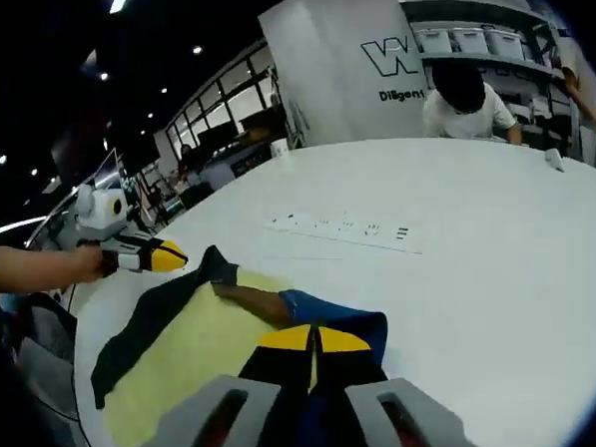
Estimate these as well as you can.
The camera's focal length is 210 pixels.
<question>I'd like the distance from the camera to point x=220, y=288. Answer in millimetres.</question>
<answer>258 mm</answer>
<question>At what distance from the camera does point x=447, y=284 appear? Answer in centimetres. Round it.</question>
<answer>17 cm</answer>
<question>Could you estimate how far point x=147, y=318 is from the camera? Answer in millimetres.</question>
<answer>244 mm</answer>
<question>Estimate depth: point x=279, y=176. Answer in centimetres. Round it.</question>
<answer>67 cm</answer>
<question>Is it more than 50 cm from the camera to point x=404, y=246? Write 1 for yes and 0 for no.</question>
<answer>0</answer>
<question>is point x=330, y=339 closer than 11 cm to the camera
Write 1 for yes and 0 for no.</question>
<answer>1</answer>
